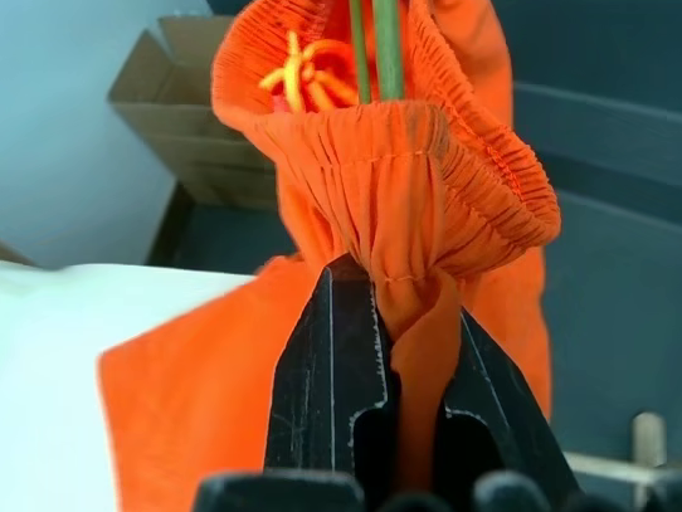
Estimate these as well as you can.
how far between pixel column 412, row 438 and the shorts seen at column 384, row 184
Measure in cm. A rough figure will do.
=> 3 cm
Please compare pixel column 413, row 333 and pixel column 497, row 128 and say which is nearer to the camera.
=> Pixel column 413, row 333, I think.
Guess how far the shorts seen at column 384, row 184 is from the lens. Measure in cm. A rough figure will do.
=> Depth: 7 cm.
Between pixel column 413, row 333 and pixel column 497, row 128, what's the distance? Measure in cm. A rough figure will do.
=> My estimate is 4 cm.
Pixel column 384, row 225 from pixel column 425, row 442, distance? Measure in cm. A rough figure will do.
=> Around 3 cm, point to point.
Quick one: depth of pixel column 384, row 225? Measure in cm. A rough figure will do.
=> Its depth is about 7 cm.
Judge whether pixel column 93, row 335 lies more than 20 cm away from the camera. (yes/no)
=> Yes
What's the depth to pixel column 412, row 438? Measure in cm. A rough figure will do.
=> It's 6 cm away.
